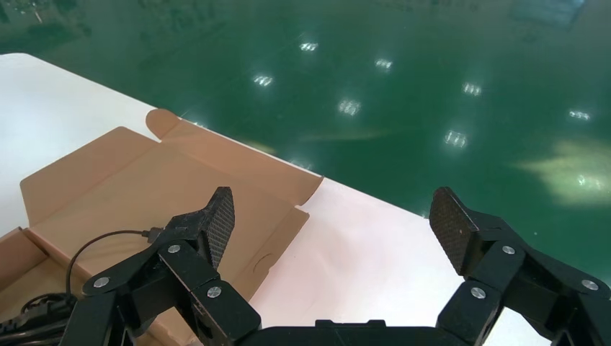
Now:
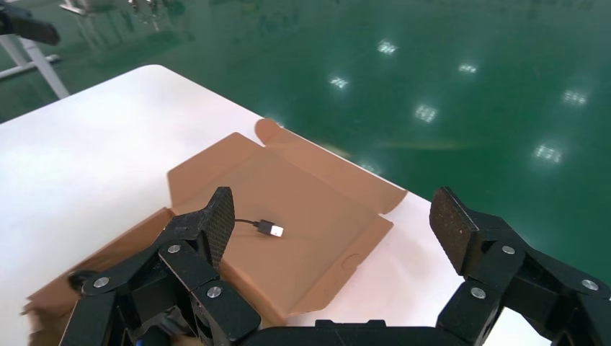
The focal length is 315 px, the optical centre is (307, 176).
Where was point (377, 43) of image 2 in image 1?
[297, 39]
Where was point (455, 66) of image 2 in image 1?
[371, 61]
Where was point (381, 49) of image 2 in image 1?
[302, 46]
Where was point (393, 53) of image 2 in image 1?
[314, 50]
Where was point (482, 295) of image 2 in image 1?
on the gripper
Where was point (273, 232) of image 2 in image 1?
hidden
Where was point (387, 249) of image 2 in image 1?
[309, 244]
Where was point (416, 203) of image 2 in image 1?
[333, 189]
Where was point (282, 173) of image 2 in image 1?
[182, 170]
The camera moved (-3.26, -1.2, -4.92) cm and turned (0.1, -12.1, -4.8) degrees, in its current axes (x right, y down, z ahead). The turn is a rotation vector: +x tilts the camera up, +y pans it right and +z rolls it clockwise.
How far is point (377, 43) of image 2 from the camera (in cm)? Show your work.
In image 1: (297, 39)
Lens distortion: small
Corrected for the turn = (297, 39) rotated by (-0.1, 12.1, 4.8) degrees = (376, 39)
Parallax in y = 39 - 43 = -4 px, too small to triangulate
Depth by eye ≈ 239.3 cm
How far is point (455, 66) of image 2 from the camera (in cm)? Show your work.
In image 1: (371, 61)
Lens distortion: small
Corrected for the turn = (371, 61) rotated by (-0.1, 12.1, 4.8) degrees = (455, 62)
Parallax in y = 62 - 66 = -4 px, too small to triangulate
Depth by eye ≈ 205.4 cm
